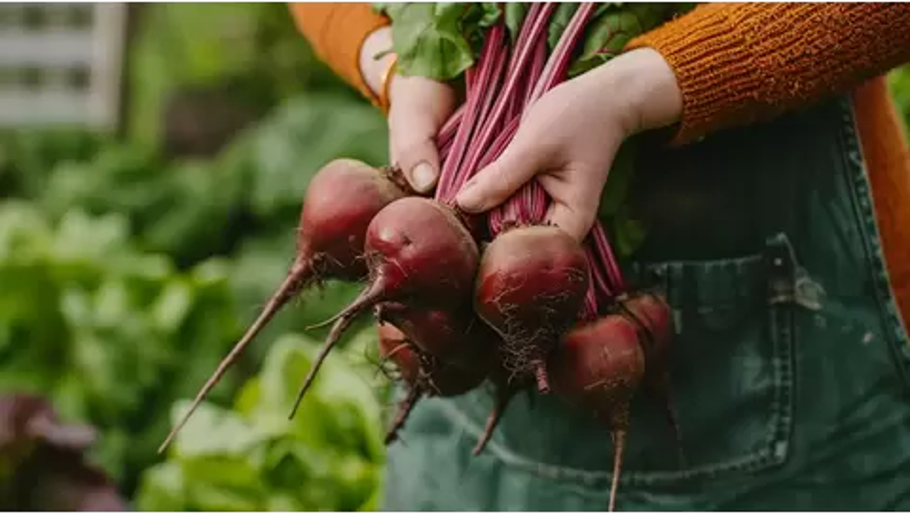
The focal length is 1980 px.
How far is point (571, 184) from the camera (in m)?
1.163
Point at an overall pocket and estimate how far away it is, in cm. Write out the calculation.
Location: (704, 387)
Endpoints: (518, 467), (791, 319)
Apparent size = sqrt((791 - 518)^2 + (467 - 319)^2) = 311 px
True size: about 19.8 cm
Depth = focal length * true size / apparent size = 1980 * 19.8 / 311 = 126.1 cm
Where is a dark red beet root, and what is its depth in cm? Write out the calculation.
Location: (323, 243)
Endpoints: (163, 448), (380, 171)
Apparent size = sqrt((380 - 163)^2 + (448 - 171)^2) = 352 px
True size: about 21.2 cm
Depth = focal length * true size / apparent size = 1980 * 21.2 / 352 = 119.2 cm
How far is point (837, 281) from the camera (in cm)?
125.8
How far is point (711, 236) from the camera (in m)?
1.258
